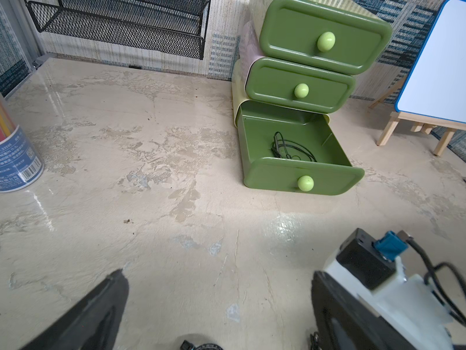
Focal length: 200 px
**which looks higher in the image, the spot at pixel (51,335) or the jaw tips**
In the image, the jaw tips appear higher than the spot at pixel (51,335).

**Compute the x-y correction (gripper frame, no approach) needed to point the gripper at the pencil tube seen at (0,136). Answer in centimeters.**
The alignment correction needed for the pencil tube seen at (0,136) in the tool frame is 24.6 cm to the left and 2.1 cm up.

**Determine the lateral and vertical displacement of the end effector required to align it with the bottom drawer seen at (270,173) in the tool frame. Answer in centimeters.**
The gripper should go 7.7 cm to the right and 5.4 cm down.

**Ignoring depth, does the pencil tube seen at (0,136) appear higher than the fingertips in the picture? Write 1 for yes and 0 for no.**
1.

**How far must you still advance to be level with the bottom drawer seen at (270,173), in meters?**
Approx. 0.209 m.

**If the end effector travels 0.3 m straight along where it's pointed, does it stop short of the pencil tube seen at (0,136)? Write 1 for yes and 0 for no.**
0

